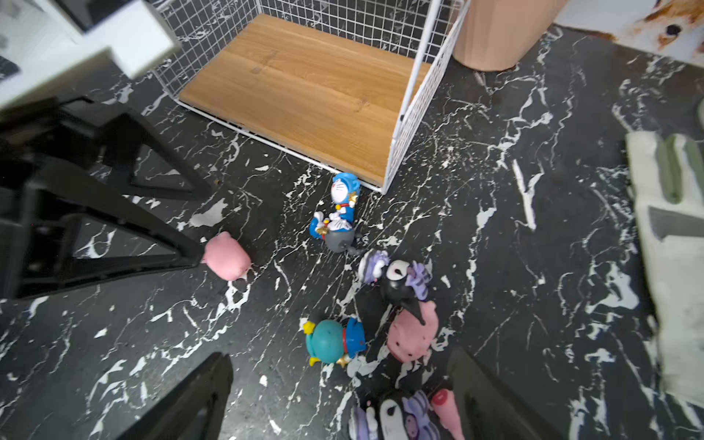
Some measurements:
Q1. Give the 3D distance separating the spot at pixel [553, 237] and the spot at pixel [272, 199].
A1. roughly 29.0 centimeters

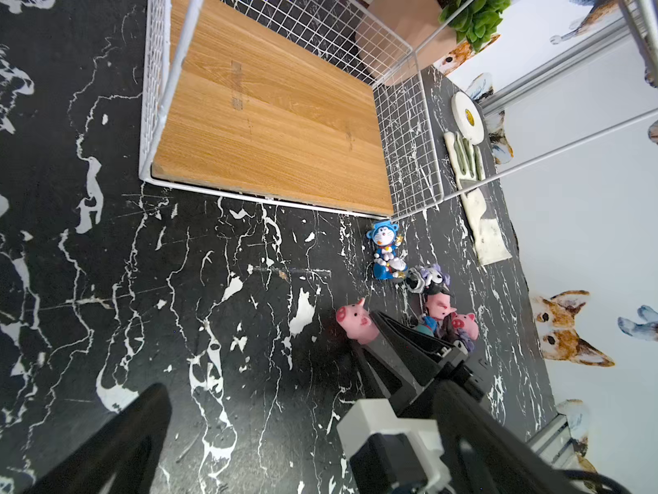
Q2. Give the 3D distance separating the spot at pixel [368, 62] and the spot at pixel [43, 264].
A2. roughly 44.6 centimeters

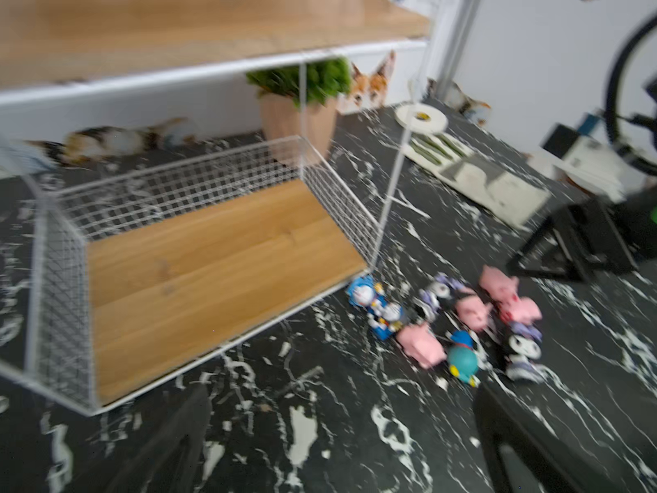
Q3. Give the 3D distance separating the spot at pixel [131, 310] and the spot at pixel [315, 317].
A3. roughly 19.0 centimeters

